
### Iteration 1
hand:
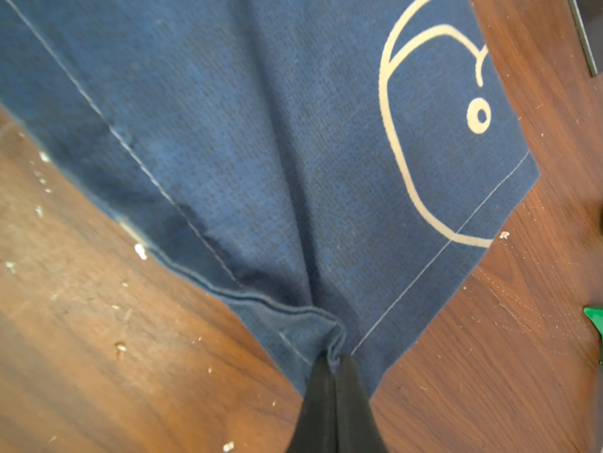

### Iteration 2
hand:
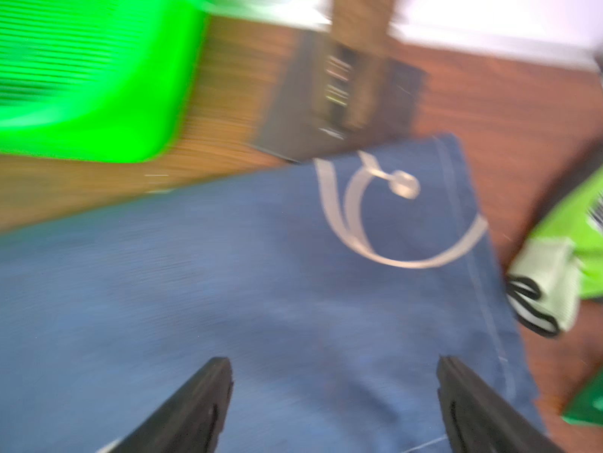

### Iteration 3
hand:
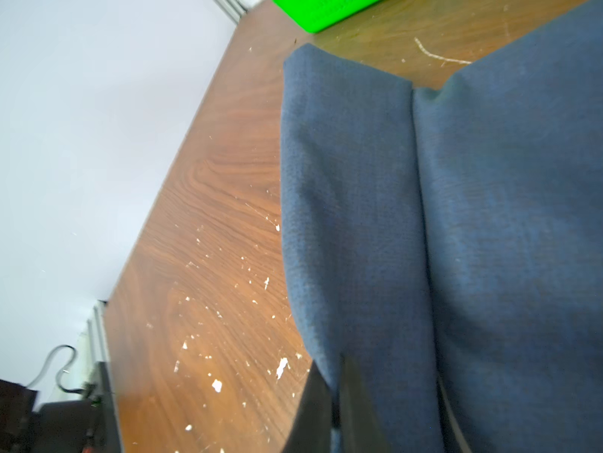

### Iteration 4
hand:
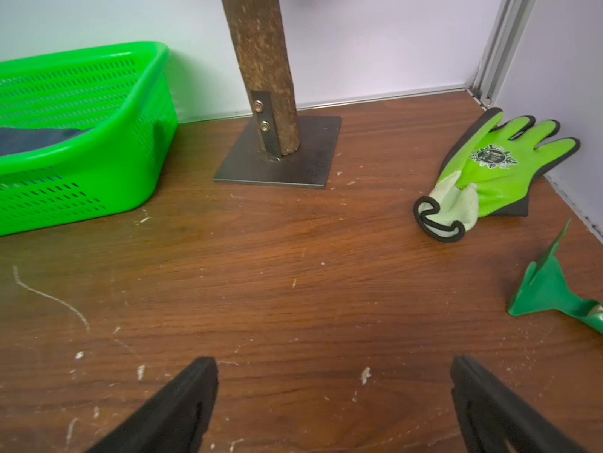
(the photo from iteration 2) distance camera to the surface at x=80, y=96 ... 14.3 centimeters.
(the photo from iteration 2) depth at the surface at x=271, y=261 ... 20.0 centimeters.
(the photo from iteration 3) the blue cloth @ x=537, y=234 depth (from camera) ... 9.4 centimeters.
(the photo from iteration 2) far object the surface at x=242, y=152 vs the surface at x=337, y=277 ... The surface at x=242, y=152.
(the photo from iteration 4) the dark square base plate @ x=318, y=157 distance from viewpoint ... 33.4 centimeters.
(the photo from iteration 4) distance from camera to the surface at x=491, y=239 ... 23.0 centimeters.
